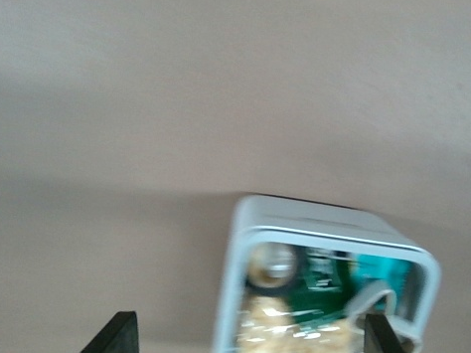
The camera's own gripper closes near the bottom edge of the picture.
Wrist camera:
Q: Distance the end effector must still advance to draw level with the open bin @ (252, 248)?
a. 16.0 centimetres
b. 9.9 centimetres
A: b. 9.9 centimetres
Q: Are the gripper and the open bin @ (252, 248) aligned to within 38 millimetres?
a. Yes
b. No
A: a. Yes
